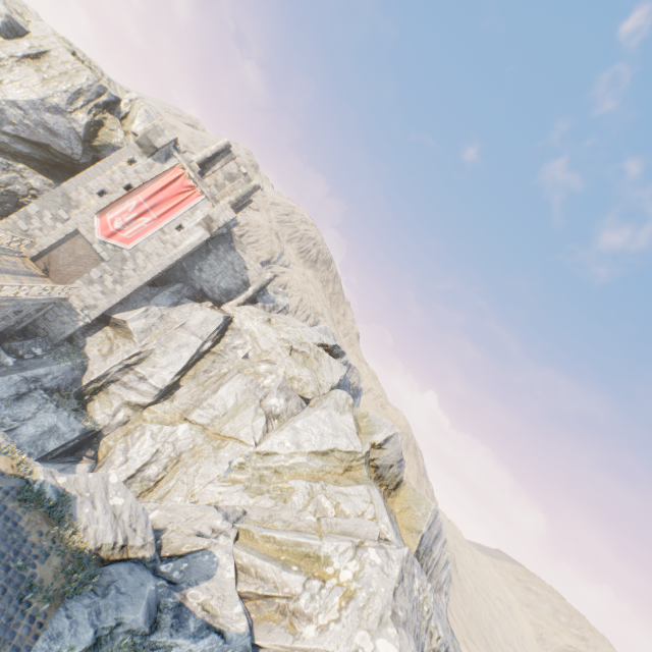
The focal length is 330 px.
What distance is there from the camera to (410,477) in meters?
66.9

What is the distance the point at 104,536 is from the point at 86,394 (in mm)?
16209

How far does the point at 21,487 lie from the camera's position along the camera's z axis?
34.0ft

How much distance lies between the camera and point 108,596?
9664 millimetres

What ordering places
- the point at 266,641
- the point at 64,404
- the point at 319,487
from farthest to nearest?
the point at 64,404
the point at 319,487
the point at 266,641

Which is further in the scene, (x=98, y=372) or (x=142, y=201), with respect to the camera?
(x=142, y=201)

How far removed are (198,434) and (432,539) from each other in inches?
743

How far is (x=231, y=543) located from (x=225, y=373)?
15380mm

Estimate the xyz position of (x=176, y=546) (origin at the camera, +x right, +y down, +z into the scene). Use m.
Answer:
(-6.27, 9.26, 13.69)

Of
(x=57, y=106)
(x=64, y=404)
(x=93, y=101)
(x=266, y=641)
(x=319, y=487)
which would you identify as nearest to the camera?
(x=266, y=641)

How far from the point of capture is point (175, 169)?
27.3 metres

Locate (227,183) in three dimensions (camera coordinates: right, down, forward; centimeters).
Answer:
(-1022, -1478, 3391)

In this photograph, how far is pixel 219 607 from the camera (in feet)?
36.5

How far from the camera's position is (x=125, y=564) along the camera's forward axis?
11062 mm

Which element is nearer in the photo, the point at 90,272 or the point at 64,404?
the point at 64,404

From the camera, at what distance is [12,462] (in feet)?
35.3

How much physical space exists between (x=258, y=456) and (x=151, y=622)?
11.2m

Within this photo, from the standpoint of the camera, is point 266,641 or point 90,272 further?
point 90,272

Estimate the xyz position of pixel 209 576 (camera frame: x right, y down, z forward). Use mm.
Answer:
(-4364, 9356, 12195)

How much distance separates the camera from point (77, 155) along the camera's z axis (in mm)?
26141

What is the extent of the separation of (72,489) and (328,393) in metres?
19.4

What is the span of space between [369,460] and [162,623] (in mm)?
15754

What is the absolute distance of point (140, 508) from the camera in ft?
42.8
